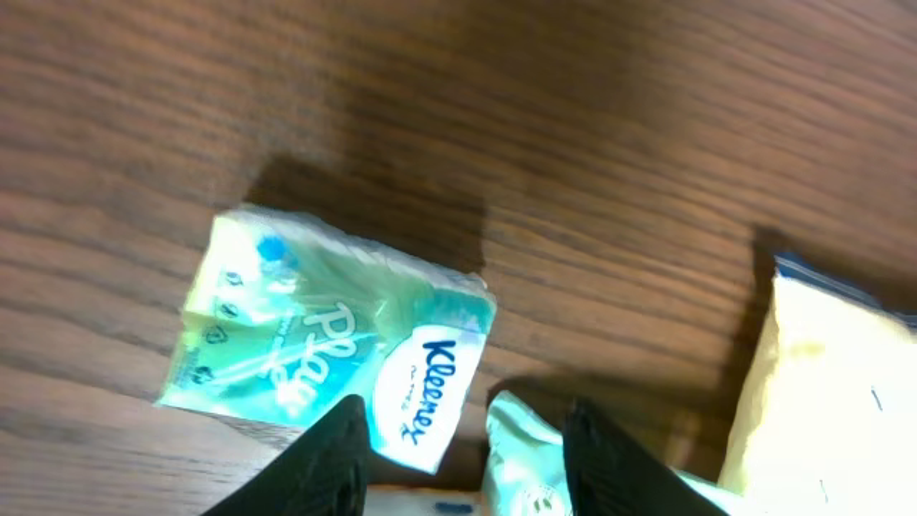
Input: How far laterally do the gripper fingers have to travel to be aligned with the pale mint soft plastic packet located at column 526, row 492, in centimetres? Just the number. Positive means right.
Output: +2.0
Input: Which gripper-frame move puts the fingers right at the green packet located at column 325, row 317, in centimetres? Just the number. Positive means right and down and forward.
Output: [-3.0, -1.4, +1.8]
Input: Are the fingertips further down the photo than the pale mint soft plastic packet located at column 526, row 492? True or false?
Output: false
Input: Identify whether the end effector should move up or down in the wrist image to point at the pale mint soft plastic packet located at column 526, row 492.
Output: down
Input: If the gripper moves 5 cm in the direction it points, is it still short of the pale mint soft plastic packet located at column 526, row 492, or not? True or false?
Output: false
